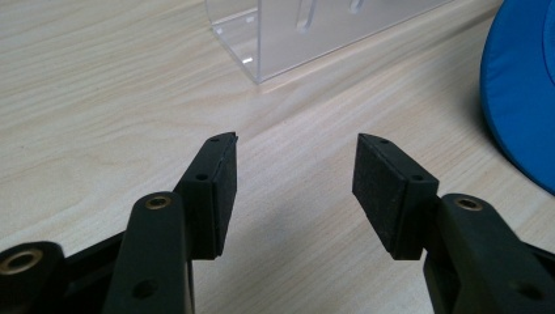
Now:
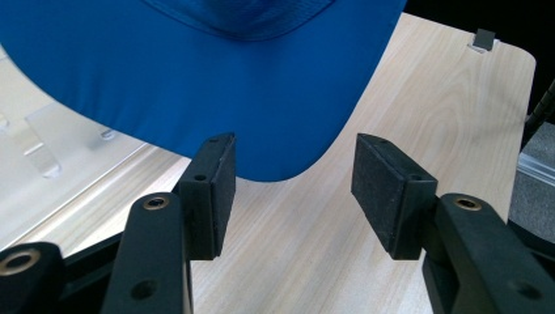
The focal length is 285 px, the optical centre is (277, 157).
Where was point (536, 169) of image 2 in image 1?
out of view
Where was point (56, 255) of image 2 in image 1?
on the gripper
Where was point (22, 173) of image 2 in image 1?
out of view
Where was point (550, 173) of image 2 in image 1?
out of view
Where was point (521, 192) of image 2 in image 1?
out of view
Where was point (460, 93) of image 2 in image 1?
out of view
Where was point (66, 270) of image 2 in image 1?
on the gripper
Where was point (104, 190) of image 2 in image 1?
[399, 34]
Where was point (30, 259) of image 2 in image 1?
on the gripper
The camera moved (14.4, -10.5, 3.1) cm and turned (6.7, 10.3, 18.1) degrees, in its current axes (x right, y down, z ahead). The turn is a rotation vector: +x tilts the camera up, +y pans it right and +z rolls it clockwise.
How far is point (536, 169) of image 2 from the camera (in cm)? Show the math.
In image 1: out of view, so can't triangulate
Depth by eye ~ 84.1 cm
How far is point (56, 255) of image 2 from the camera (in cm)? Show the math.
In image 1: it moves with the camera, so can't triangulate
Depth by eye ~ 5.8 cm
